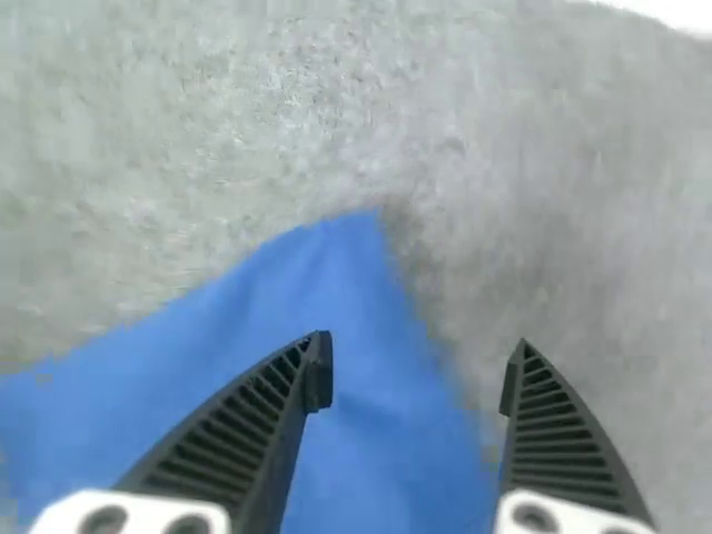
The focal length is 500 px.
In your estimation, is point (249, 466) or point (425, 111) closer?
point (249, 466)

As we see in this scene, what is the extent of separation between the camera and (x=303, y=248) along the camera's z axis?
0.22 m

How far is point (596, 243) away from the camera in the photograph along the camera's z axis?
0.23 meters

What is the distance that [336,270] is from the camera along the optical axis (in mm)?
223

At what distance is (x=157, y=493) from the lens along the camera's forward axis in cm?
7.8

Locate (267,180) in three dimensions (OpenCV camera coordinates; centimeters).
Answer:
(-4.5, -3.9, 22.7)

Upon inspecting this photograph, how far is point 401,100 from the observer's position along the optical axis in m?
0.24

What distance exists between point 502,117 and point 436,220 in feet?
0.20

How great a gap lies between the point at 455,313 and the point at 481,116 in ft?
0.31

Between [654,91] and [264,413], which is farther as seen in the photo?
[654,91]

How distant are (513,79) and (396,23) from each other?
0.205 ft

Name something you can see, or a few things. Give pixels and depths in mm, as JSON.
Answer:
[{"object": "blue shirt", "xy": [200, 378], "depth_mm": 213}]

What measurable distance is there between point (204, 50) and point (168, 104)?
0.03 m

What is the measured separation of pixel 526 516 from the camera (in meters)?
0.07

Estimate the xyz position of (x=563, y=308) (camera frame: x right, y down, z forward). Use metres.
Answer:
(0.089, 0.019, 0.228)

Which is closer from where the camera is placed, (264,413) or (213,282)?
(264,413)

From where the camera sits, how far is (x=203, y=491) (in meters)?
0.08

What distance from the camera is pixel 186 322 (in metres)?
0.22
